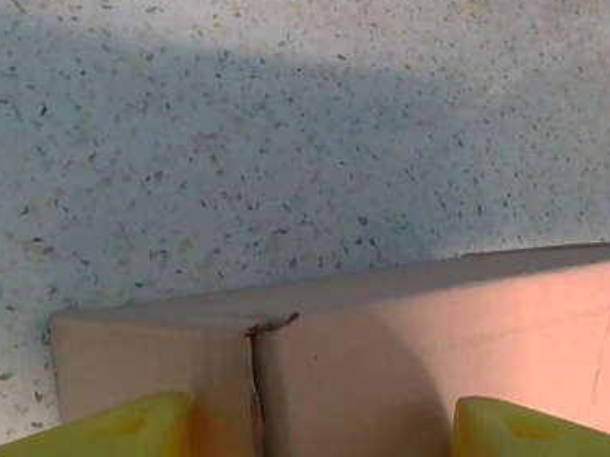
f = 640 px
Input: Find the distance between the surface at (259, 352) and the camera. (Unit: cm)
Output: 8.0 cm
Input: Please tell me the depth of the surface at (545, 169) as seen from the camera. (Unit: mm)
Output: 327 mm
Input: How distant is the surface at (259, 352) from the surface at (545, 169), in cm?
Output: 28.3 cm
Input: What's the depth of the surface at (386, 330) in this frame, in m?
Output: 0.090 m
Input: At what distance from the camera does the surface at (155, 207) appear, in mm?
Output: 193 mm
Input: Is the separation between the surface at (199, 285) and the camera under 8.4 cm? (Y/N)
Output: N
